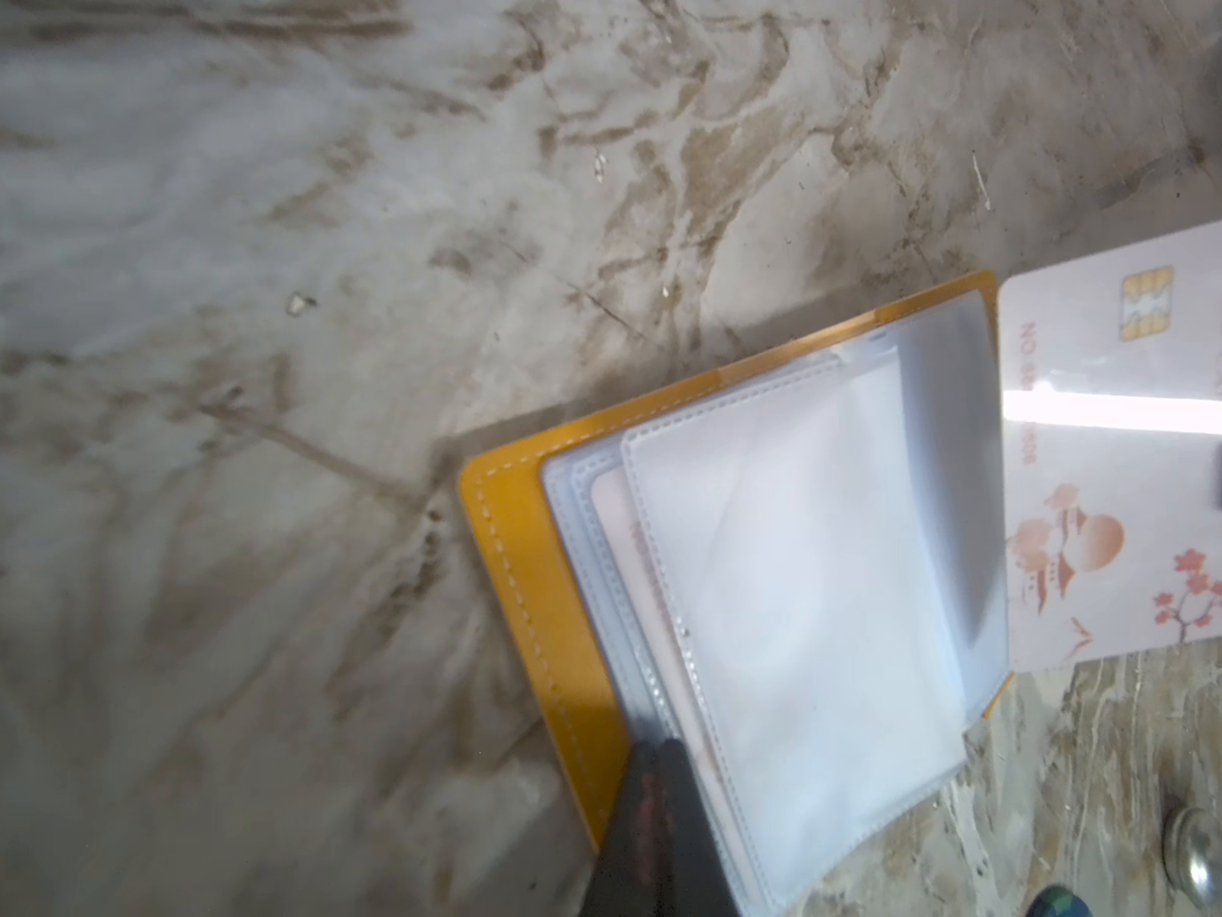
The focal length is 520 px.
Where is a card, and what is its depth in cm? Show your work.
Position in the image: (1146, 351)
Edge pixels: (1154, 239), (1170, 643)
Span in pixels = √((1170 − 1154)² + (643 − 239)²) = 404 px
Actual span ≈ 8.5 cm
Depth = focal length × actual span ÷ span in pixels = 520 × 8.5 ÷ 404 = 10.9 cm
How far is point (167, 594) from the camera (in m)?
0.07
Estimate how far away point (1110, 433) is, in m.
0.11
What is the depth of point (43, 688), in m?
0.07
